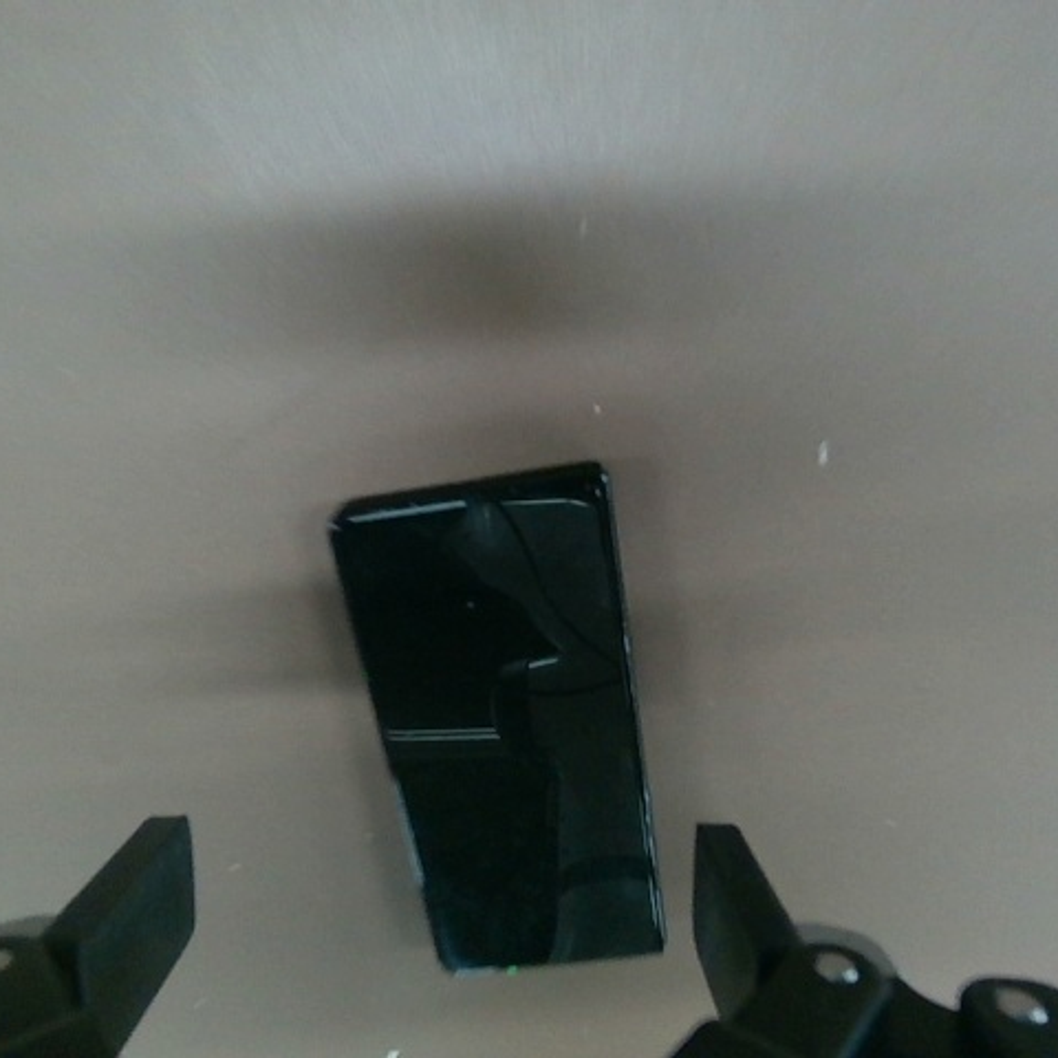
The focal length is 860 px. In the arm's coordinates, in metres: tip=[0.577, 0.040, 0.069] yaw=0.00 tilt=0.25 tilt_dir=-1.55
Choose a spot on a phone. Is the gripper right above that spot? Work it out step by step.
Phone: pixel (497, 710)
Going straight down, the gripper lands at: (462, 680)
Offset right in the picture ≈ 0.009 m
Offset up in the picture ≈ -0.009 m
Picture right, in the arm's axes = (cos(yaw), sin(yaw)) = (cos(0.00), sin(0.00)) = (1.000, 0.000)
Picture up, in the arm's axes = (-sin(yaw), cos(yaw)) = (0.000, 1.000)
Move = offset right · picture right + offset up · picture up = 0.009 · (1.000, 0.000) + (-0.009) · (0.000, 1.000) = (0.009, -0.009) m
Goal = tip + move = (0.577, 0.040) + (0.009, -0.009) = (0.586, 0.031) m
Length of the move = √(0.009² + (-0.009)²) = 0.013 m
Lined up (within 0.02 m)? 0.013 < 0.02, so yes
